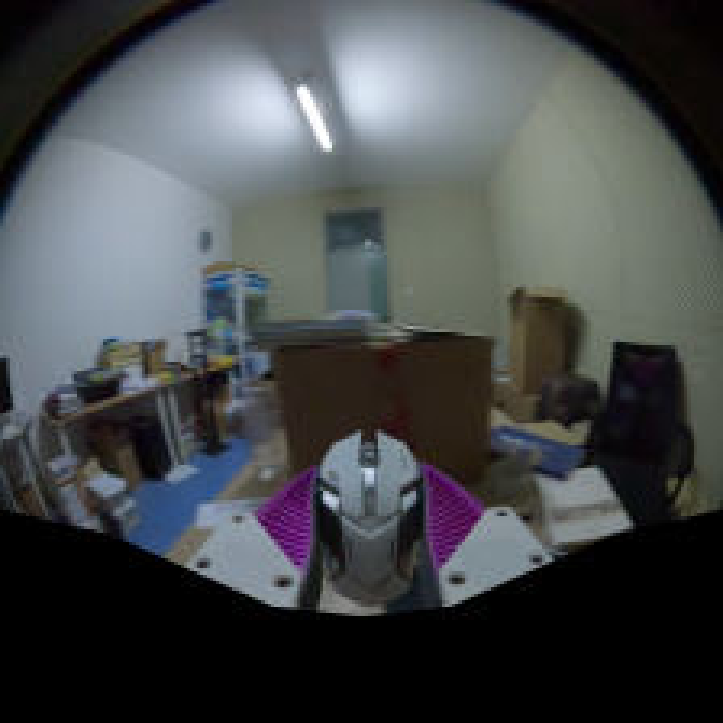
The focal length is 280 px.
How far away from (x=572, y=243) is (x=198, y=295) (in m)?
4.084

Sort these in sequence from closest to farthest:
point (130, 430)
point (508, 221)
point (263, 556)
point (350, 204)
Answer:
point (263, 556) < point (130, 430) < point (508, 221) < point (350, 204)

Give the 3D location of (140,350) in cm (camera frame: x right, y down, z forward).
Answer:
(-194.8, -9.3, 190.3)

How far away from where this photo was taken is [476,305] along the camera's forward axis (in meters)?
3.649

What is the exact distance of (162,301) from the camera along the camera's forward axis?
2.483 metres

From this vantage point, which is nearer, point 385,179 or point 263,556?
point 263,556

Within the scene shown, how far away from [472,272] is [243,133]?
3.426 meters

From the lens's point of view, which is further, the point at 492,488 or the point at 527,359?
the point at 527,359

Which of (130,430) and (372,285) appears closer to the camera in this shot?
(130,430)

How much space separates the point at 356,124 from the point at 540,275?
244.8cm

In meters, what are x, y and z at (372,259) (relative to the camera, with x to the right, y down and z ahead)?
(0.150, -1.393, 3.730)

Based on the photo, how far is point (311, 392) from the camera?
488 mm

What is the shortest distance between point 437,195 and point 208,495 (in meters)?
4.429

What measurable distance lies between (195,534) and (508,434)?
2.608 feet

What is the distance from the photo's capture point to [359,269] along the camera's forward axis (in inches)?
148.19

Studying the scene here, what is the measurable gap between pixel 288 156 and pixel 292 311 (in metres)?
2.172

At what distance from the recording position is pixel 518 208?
2.464 metres

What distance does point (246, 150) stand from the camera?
2.346m

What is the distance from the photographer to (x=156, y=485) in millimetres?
1552

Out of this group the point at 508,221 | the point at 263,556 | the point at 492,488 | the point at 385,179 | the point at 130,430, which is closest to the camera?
the point at 263,556

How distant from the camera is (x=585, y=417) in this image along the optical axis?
1360 mm

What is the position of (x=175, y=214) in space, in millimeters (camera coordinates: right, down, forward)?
(-2275, -1787, 2519)

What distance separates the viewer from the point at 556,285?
1981mm
